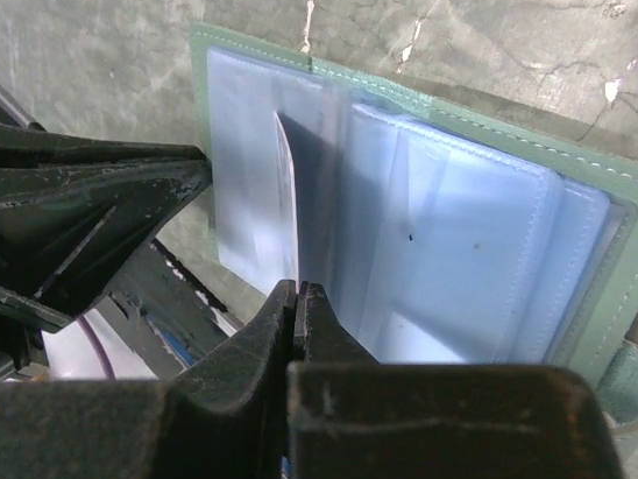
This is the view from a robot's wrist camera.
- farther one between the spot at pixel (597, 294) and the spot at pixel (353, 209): spot at pixel (353, 209)
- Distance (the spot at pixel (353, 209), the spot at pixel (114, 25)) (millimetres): 152
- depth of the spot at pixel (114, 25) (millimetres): 226
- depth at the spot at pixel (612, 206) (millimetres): 107
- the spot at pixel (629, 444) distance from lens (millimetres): 123
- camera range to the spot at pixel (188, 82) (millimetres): 202
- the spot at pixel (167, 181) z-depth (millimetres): 194
